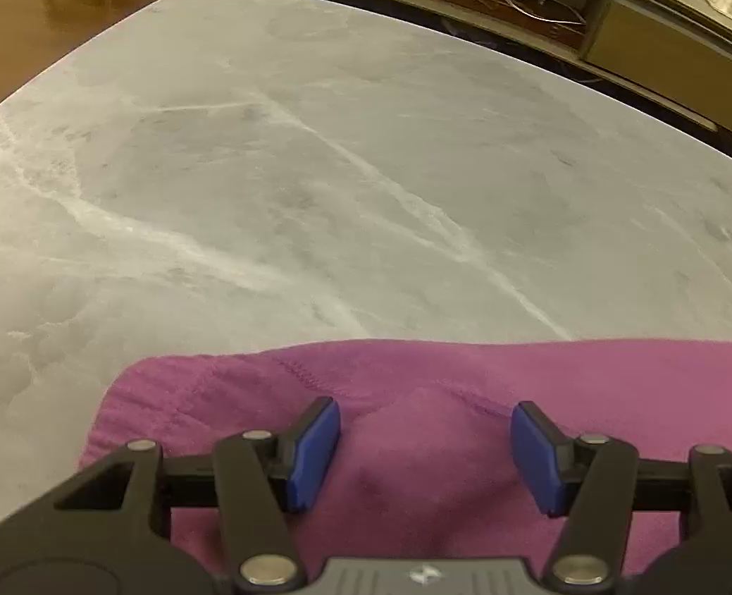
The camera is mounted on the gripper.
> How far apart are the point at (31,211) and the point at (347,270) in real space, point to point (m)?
Roughly 0.185 metres in a straight line.
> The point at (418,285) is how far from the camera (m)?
Close to 0.258 metres.
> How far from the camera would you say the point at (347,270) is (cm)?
It's about 25.8 centimetres away.
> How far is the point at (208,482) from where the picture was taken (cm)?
9.4 centimetres.
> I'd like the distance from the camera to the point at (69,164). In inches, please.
The depth is 10.9 inches.
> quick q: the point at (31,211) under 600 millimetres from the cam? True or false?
True
